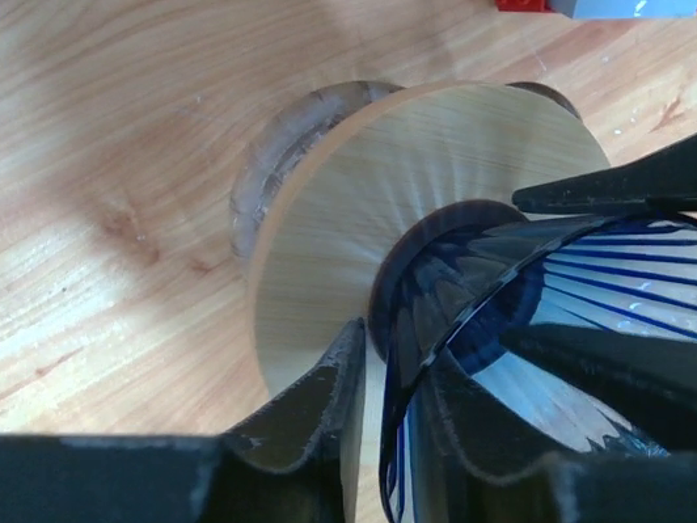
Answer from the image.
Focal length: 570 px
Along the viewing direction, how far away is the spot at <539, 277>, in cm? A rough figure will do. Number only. 15
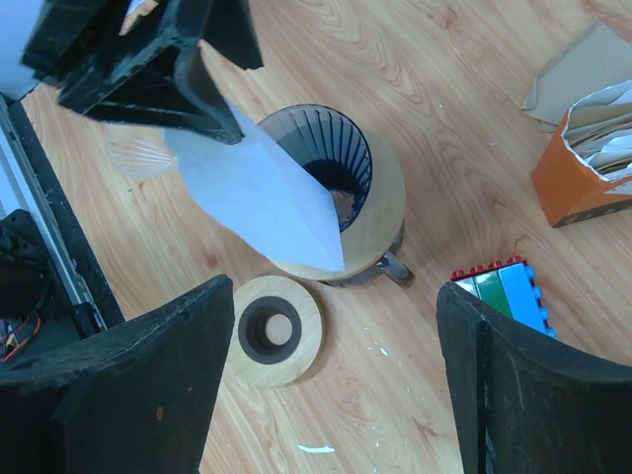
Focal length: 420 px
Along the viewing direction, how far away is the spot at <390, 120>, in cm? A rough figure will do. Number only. 42
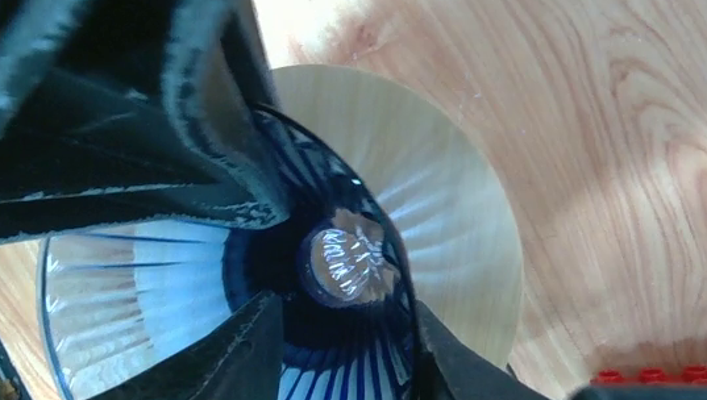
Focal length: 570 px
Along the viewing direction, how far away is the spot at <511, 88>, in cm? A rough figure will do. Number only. 24
